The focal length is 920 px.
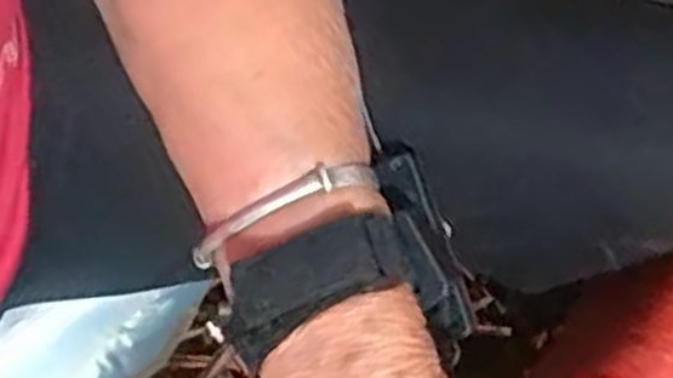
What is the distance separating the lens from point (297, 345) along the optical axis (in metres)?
0.296

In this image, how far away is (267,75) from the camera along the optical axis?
1.036ft

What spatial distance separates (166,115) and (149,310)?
0.188m

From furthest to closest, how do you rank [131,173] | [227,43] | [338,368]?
[131,173] → [227,43] → [338,368]

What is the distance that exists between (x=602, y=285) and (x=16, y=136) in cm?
27.3

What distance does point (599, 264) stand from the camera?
0.363 metres

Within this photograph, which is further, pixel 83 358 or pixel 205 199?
pixel 83 358

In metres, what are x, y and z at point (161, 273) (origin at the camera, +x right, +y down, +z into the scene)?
(-0.085, 0.041, 0.465)

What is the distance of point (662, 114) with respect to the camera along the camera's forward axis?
33.6cm

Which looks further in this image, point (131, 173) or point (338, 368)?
point (131, 173)

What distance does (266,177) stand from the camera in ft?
1.006

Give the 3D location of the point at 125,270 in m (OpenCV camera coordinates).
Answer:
(-0.103, 0.040, 0.465)

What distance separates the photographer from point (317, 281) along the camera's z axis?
284mm

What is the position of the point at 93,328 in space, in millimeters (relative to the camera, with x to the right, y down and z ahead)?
(-123, 71, 485)

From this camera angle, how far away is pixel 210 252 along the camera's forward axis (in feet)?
1.073

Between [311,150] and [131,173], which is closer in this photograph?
[311,150]

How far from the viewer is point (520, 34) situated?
35.8 centimetres

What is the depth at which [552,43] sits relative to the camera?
1.159 ft

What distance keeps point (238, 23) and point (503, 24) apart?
4.27 inches

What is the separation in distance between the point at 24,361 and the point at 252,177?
0.221 meters

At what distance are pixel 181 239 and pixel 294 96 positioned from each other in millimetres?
172

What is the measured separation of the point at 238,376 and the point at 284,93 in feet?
0.996

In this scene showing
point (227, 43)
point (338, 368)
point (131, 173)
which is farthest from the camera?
point (131, 173)
